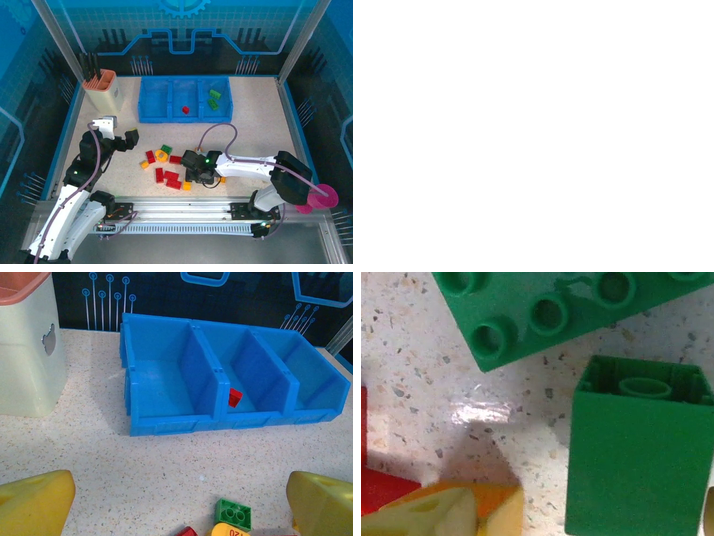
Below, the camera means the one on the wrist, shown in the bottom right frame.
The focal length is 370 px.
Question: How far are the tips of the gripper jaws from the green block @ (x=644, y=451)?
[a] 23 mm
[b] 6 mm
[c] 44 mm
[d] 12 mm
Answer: [a]

